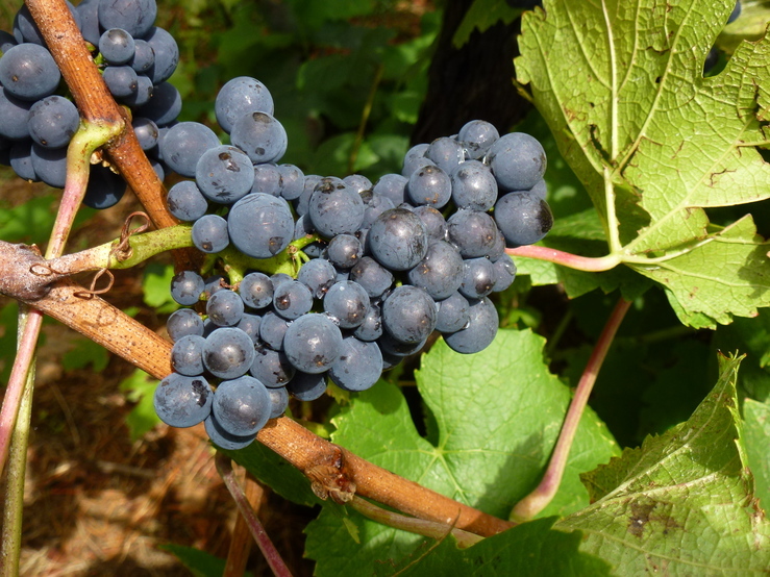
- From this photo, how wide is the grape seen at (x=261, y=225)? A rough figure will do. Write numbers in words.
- thirteen millimetres
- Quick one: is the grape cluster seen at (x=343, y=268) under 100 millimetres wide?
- yes
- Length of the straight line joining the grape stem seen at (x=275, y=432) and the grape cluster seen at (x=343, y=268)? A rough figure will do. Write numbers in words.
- forty-one millimetres
